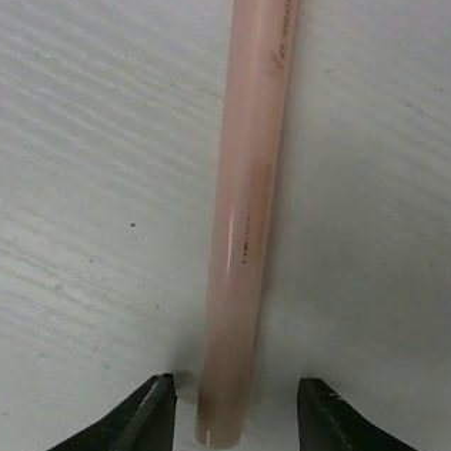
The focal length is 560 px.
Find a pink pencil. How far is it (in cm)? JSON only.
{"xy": [264, 9], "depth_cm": 10.9}
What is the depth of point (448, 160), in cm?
12.3
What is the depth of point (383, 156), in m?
0.123
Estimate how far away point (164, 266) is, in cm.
13.7
